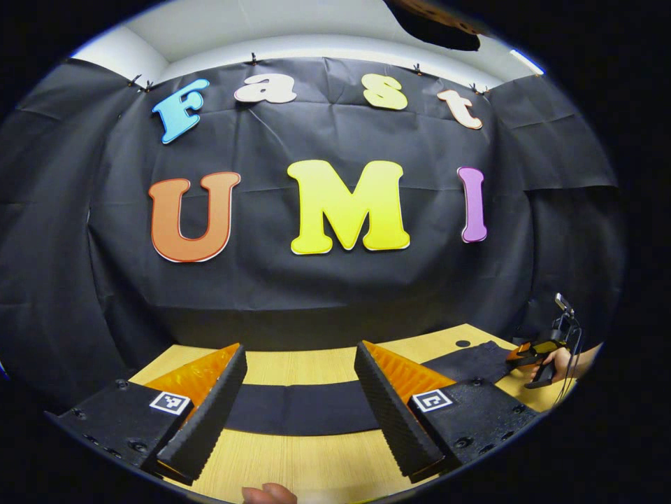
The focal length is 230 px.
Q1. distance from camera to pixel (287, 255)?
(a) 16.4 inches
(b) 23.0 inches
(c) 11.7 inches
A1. b

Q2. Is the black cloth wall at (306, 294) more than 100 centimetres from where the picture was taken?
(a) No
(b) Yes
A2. a

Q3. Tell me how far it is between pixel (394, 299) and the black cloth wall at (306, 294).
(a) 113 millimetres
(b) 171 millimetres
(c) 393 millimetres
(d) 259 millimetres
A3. d

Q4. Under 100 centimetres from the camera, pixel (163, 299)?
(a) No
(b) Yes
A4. b

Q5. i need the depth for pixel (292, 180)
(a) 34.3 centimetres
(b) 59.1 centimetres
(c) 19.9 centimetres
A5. b

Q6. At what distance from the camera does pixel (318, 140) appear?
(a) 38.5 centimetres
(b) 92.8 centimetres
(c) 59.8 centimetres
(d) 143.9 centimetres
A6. c

